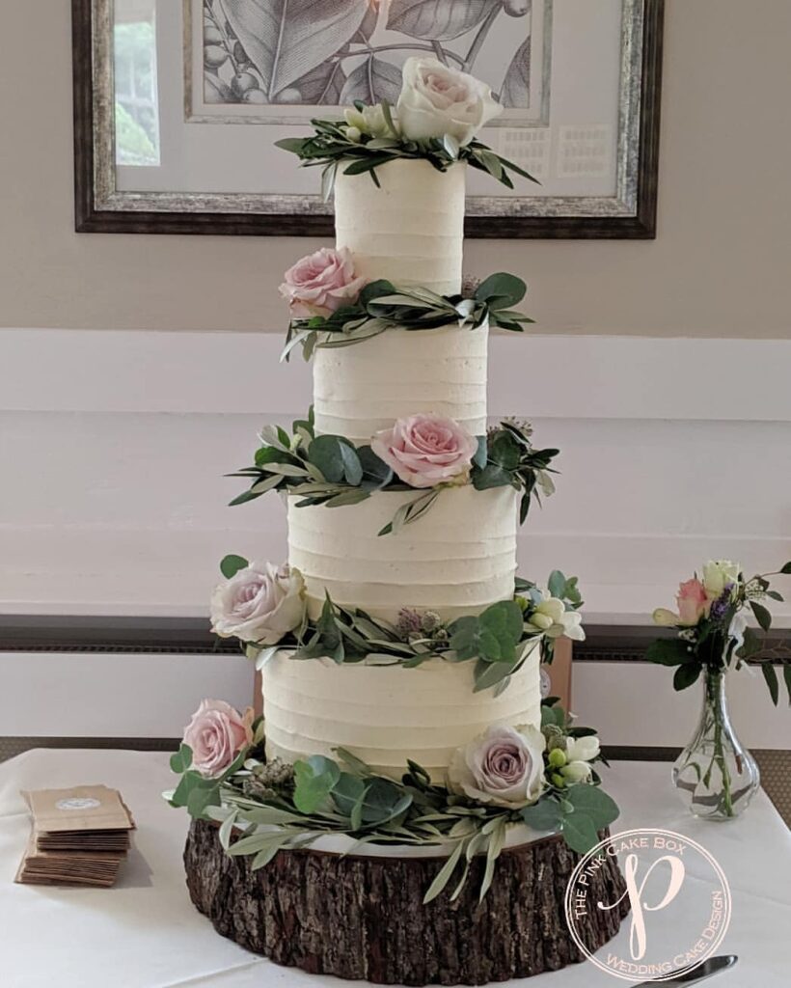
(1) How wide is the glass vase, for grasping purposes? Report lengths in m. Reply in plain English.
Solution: Looks like 0.08 meters.
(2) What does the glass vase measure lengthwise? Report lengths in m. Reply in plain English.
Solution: Roughly 0.15 meters.
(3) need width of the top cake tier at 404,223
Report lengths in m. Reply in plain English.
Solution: roughly 0.13 meters
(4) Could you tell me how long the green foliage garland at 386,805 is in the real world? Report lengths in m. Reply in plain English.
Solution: Looks like 0.39 meters.
